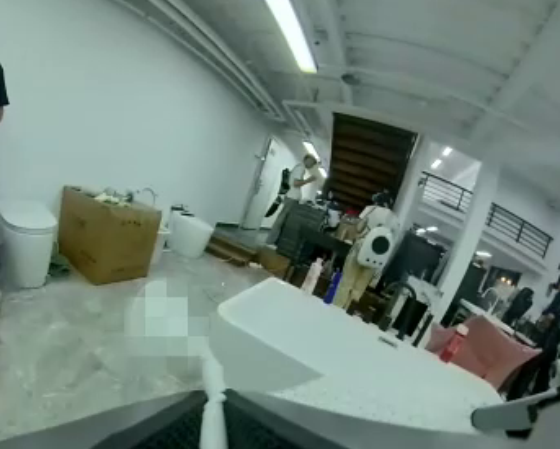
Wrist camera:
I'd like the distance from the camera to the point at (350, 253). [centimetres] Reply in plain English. From the lens, the point at (350, 253) is about 270.0 centimetres away.
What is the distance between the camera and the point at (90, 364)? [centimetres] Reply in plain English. From the lens, the point at (90, 364) is about 79.5 centimetres away.
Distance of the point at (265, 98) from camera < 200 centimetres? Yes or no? no
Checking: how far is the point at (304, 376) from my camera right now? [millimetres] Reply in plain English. The distance from the camera to the point at (304, 376) is 674 millimetres.
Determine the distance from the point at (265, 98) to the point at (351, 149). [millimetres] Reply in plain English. The distance separating the point at (265, 98) and the point at (351, 149) is roughly 1618 millimetres.
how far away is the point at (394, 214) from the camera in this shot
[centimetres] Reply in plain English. The range from the camera to the point at (394, 214) is 265.1 centimetres.
